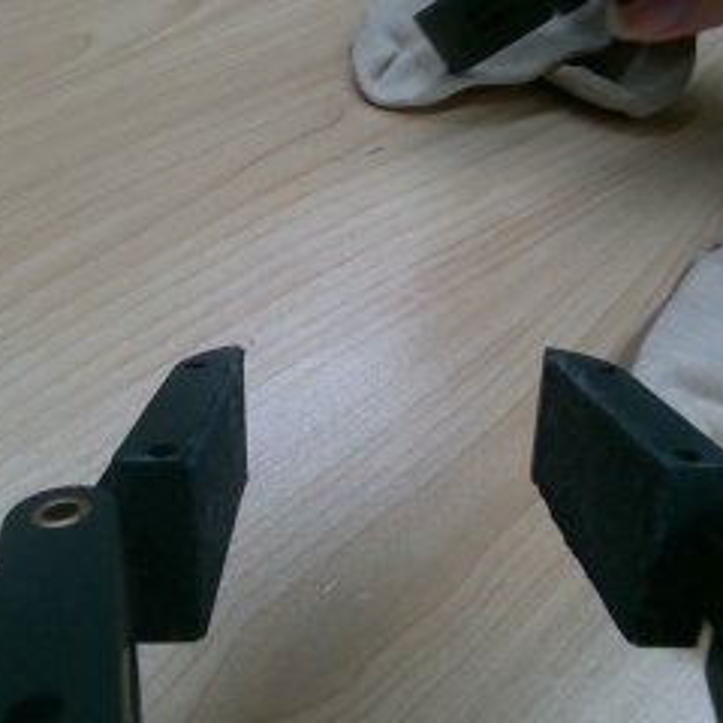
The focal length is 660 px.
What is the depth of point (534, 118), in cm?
24.0
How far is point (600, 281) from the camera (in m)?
0.197
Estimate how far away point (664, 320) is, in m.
0.187
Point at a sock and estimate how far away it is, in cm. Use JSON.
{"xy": [628, 76], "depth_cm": 23.5}
